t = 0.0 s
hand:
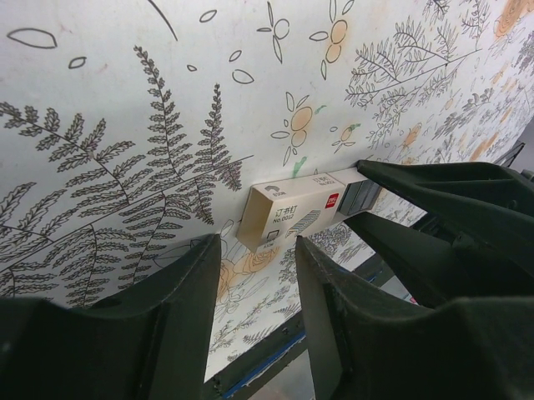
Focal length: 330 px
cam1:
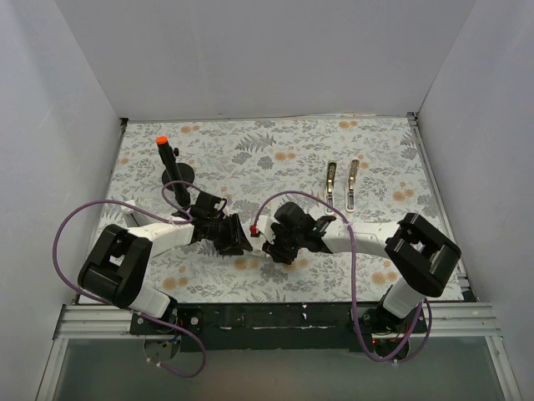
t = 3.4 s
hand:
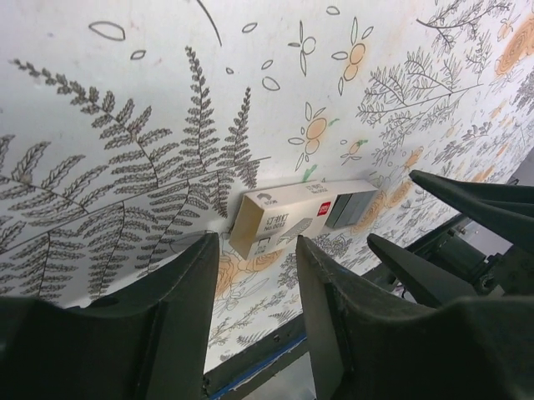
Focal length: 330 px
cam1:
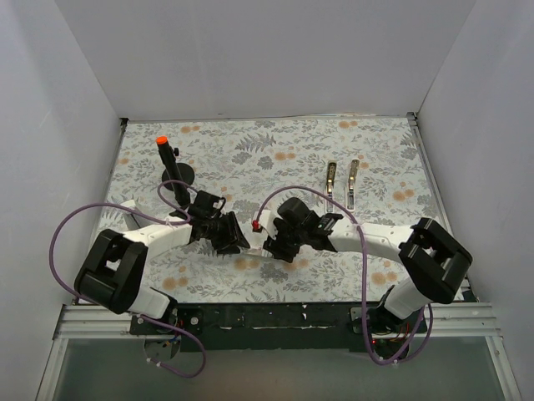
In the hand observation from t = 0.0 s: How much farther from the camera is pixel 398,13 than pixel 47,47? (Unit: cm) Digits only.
7.5
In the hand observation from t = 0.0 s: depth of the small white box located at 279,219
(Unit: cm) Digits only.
15.0
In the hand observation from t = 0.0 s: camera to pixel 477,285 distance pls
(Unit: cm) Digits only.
18.0
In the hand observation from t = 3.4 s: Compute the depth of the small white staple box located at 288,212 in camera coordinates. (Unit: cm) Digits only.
15.3
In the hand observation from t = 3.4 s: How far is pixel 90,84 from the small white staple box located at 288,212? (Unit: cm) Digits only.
9.6
